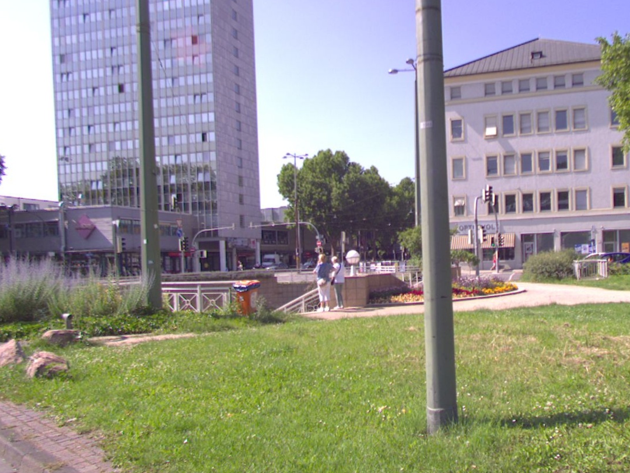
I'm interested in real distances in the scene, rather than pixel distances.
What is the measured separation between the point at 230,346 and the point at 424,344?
3125mm

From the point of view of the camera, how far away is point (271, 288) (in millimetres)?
37773

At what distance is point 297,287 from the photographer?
3792 centimetres

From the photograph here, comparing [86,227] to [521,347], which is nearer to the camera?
[521,347]

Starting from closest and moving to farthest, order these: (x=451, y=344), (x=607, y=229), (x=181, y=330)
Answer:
1. (x=451, y=344)
2. (x=181, y=330)
3. (x=607, y=229)

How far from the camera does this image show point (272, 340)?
27.4 feet

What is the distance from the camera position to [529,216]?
5255 cm

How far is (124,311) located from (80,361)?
14.5 feet

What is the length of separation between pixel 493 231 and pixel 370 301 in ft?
127

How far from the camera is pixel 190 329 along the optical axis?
1266 centimetres

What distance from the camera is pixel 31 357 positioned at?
353 inches

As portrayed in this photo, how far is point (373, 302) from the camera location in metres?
17.9

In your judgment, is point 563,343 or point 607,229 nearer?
point 563,343

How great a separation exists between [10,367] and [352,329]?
453cm

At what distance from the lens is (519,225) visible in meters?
52.9

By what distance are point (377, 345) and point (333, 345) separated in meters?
0.60

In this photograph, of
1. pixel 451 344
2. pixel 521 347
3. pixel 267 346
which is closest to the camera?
pixel 521 347

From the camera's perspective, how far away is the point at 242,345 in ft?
26.7

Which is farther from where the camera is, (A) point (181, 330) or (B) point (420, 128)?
(A) point (181, 330)

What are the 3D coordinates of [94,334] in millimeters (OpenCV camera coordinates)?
(-4270, 1882, 12137)

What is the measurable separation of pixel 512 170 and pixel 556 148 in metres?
4.45

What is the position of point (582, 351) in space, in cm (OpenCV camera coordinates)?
(271, 113, 553)

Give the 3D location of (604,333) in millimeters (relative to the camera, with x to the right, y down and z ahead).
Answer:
(3417, 1111, 6447)
